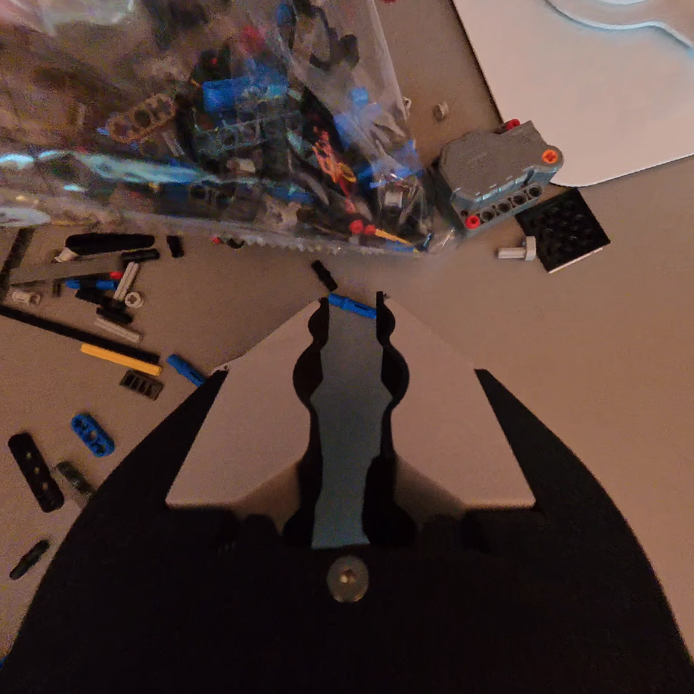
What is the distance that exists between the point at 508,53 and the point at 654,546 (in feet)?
0.796

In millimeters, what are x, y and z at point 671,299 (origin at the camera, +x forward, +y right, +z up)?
(160, 151, 22)

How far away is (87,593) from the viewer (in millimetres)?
53

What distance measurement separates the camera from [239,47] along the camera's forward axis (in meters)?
0.080

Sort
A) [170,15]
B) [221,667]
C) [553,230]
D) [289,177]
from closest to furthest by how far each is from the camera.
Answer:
1. [221,667]
2. [170,15]
3. [289,177]
4. [553,230]

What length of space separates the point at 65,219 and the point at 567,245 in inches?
7.35

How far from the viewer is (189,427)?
7.8 centimetres

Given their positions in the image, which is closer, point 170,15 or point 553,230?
point 170,15

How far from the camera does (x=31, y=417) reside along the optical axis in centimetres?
17.1

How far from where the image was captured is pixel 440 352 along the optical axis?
10.1 centimetres

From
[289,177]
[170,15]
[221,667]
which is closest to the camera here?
[221,667]

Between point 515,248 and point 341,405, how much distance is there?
109 millimetres

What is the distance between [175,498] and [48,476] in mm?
147

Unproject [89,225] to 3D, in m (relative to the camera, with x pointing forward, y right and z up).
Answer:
(0.182, -0.132, 0.063)

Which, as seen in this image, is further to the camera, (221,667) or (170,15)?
(170,15)

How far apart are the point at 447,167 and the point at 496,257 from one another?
48 millimetres

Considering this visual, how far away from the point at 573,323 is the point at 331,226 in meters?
0.120

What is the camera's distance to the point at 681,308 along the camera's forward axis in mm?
160

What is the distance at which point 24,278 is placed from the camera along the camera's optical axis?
174 mm

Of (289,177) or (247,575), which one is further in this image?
(289,177)

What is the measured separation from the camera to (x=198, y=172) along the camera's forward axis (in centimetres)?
7.4

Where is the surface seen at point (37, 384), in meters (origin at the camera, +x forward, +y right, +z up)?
(0.173, -0.148, -0.018)

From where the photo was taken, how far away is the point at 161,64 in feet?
0.224
